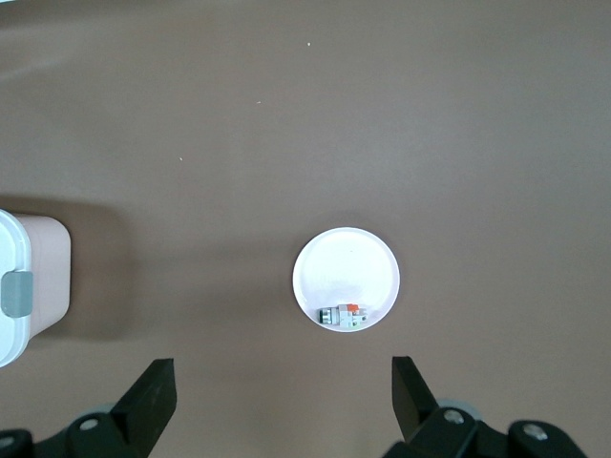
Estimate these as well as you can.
Depth to the spot at pixel column 364, row 62, please.
Options: 115 cm | 214 cm | 62 cm
Answer: 62 cm
Seen from the camera, which is farther off, the spot at pixel column 302, row 406 or the box at column 29, row 286?
Options: the box at column 29, row 286 | the spot at pixel column 302, row 406
Answer: the spot at pixel column 302, row 406
Camera-to-spot at pixel column 489, row 134 range?
Options: 63 cm | 35 cm
Answer: 63 cm
Taking 90 cm as the threshold, is the spot at pixel column 182, row 223 beyond it from the camera?
Options: Yes | No
Answer: No
How far is the box at column 29, row 286 to the spot at pixel column 489, row 134?
Options: 131 cm | 228 cm | 76 cm | 396 cm
Answer: 76 cm
Say how far the spot at pixel column 413, row 248 is from the spot at pixel column 143, row 171.
Options: 50 cm | 24 cm
Answer: 50 cm
